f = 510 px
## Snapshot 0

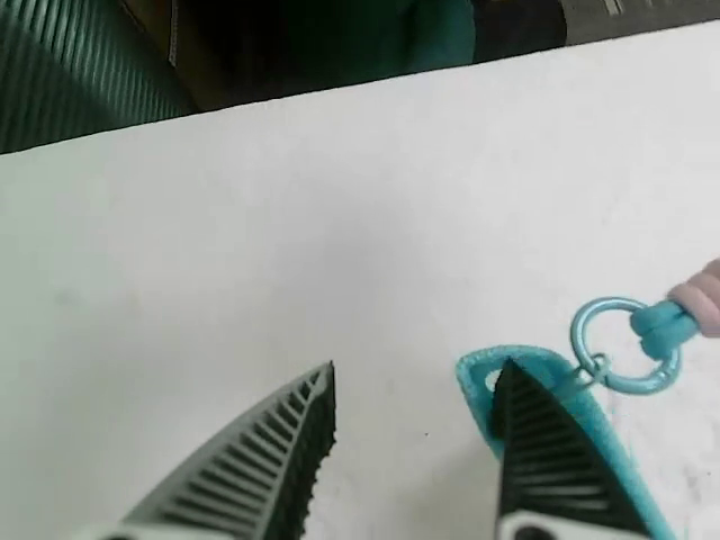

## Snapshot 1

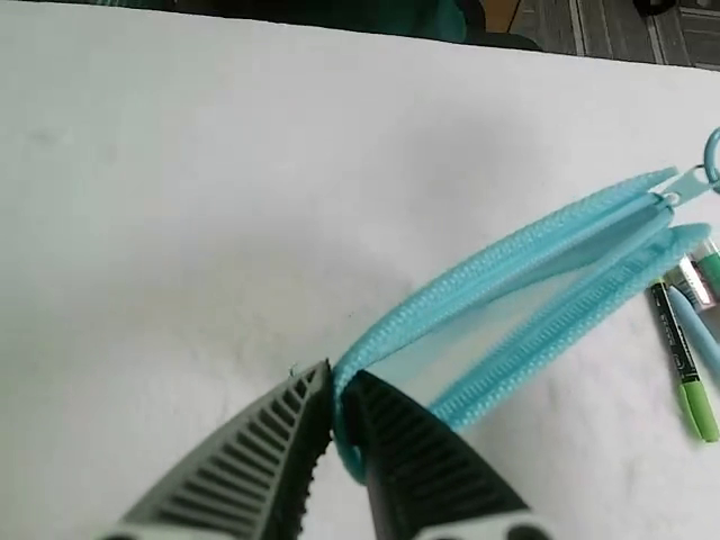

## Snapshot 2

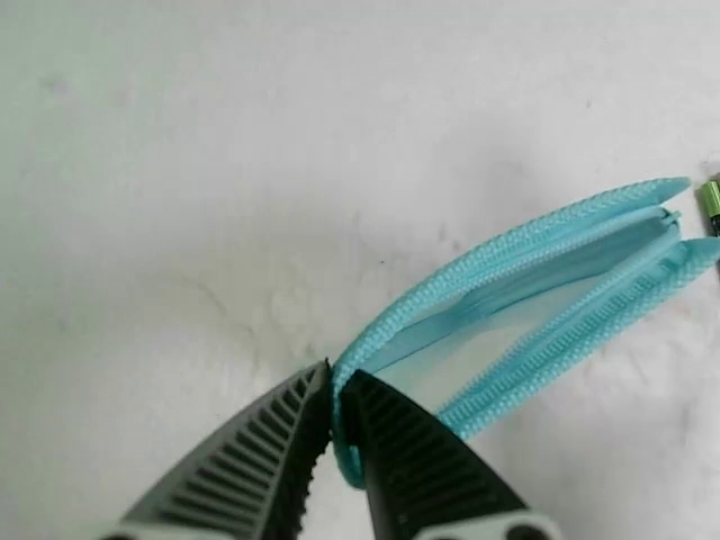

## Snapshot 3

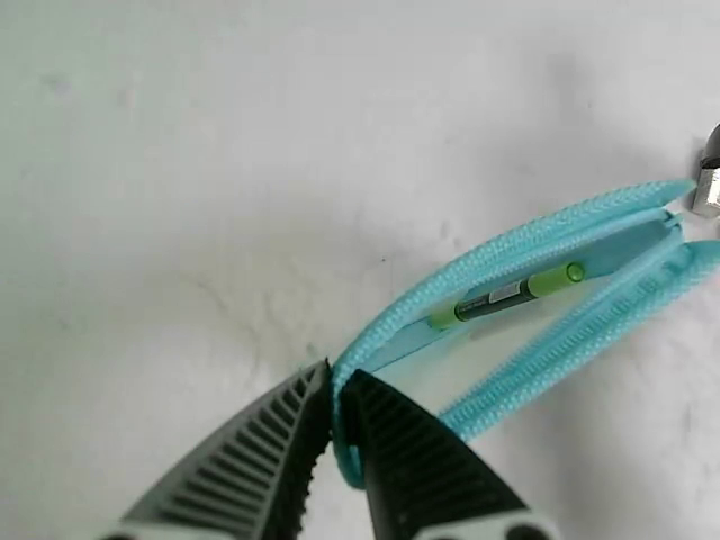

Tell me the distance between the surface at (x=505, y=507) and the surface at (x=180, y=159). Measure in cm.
32.5 centimetres.
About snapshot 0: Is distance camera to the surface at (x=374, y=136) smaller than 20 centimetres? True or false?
False.
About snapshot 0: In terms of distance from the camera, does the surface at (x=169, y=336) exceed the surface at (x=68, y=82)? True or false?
False.
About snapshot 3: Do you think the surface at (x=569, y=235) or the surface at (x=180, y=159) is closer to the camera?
The surface at (x=569, y=235).
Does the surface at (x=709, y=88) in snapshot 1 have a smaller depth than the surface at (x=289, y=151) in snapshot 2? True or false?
False.
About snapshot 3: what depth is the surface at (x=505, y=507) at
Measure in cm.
8.7 centimetres.
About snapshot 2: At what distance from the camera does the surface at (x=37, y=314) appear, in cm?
33.0 centimetres.
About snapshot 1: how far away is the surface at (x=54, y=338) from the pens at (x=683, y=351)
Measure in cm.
42.7 centimetres.
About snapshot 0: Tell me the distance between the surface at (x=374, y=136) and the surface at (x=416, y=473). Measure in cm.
23.2 centimetres.
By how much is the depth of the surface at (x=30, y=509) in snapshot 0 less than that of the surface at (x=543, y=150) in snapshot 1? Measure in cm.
6.6 centimetres.
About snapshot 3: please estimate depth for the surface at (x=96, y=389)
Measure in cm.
31.5 centimetres.
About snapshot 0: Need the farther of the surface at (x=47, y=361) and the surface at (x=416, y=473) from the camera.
The surface at (x=47, y=361).
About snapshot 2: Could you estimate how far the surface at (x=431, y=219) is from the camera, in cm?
33.4 centimetres.
